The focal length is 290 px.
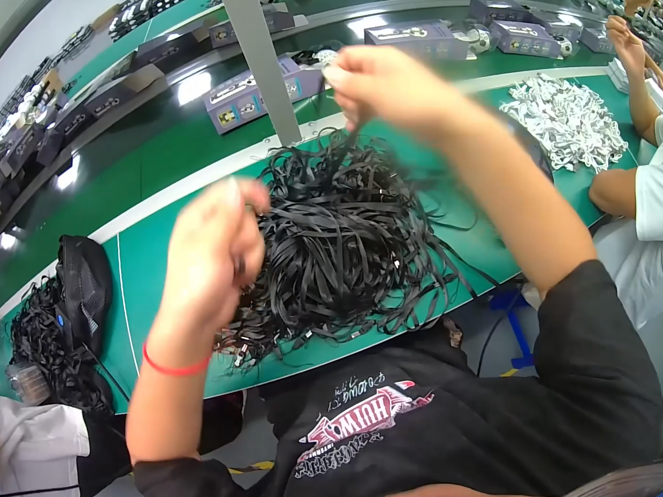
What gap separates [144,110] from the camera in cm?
61.3

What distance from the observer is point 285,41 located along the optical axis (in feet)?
3.251

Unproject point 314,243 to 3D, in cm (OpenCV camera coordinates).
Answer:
(-2.2, -0.7, 37.5)

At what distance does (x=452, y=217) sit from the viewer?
0.424 metres

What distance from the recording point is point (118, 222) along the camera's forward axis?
0.477 m

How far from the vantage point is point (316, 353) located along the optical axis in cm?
38.4

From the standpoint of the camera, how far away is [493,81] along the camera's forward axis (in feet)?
1.571

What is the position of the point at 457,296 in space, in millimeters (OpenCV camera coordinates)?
(180, 70, 390)

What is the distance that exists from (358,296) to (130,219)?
0.450 metres

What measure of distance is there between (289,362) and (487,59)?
2.651 feet

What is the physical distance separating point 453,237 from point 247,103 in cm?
43.2

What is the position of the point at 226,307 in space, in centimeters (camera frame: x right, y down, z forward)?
(-8.6, 4.9, 22.8)

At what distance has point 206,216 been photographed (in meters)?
0.207

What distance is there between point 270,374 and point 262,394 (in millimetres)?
255

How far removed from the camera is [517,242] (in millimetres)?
275

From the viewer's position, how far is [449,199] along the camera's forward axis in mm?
439

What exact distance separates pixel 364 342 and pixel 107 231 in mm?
541
